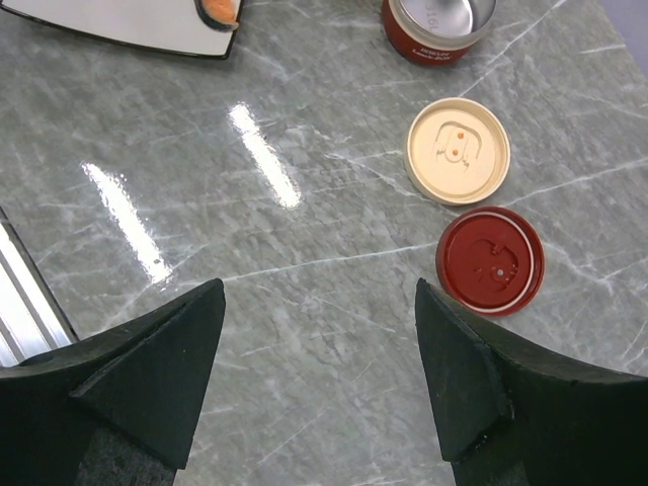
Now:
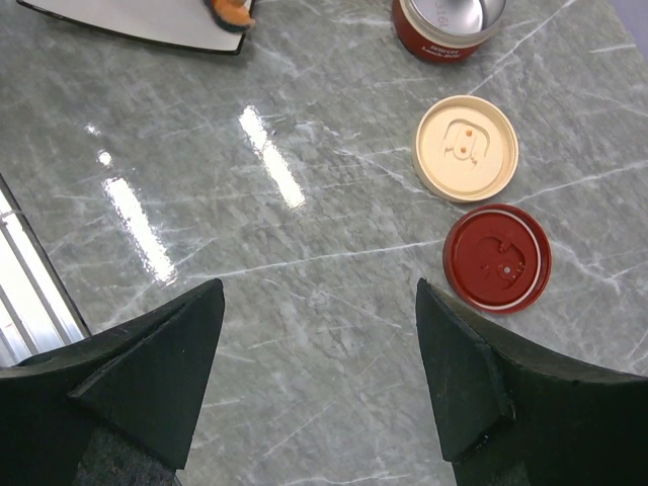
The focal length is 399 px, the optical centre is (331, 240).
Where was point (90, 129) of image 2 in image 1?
[77, 135]
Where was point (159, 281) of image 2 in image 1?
[150, 289]
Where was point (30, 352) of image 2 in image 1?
[19, 364]
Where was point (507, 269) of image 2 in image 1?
[500, 272]
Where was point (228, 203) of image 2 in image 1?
[218, 208]
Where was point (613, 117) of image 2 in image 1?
[604, 118]
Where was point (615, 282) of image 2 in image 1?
[607, 283]
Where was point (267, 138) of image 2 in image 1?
[259, 142]
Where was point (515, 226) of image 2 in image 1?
[508, 228]
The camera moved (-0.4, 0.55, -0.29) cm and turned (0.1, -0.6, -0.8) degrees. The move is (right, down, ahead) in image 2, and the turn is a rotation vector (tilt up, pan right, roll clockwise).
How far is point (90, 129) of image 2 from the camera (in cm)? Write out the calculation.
Match in image 1: (77, 135)
Lens distortion: small
Without the rotation = (77, 135) rotated by (-0.1, 0.6, 0.8) degrees = (84, 133)
Shift in x = 84 − 90 = -6 px, too small to triangulate
Estimated depth ≈ 40.1 cm
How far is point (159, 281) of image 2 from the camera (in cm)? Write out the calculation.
Match in image 1: (150, 289)
Lens distortion: small
Without the rotation = (150, 289) rotated by (-0.1, 0.6, 0.8) degrees = (154, 287)
Shift in y = 287 − 281 = 6 px, too small to triangulate
Estimated depth ≈ 39.6 cm
